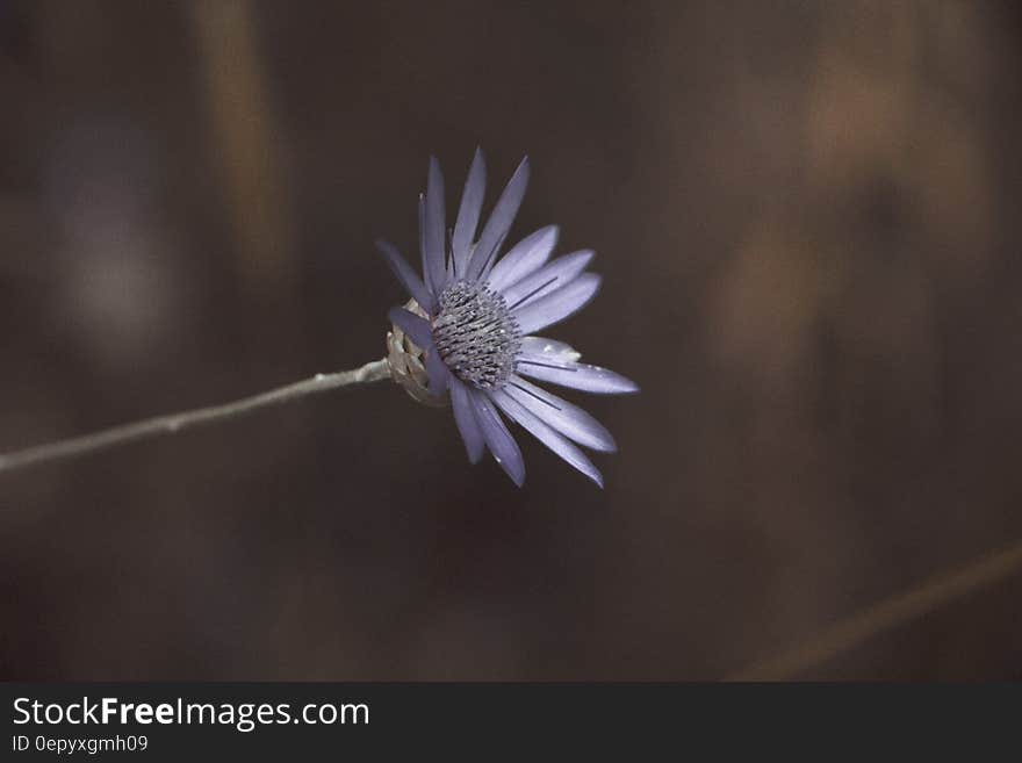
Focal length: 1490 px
Taking the pale lavender petal at <434, 229> and the flower head at their real sizes, the bigger is the flower head.
Straight-line distance, the pale lavender petal at <434, 229> to the flower head at <499, 325>: 2 cm.
The range from the camera to the flower disc florets is 16 cm.
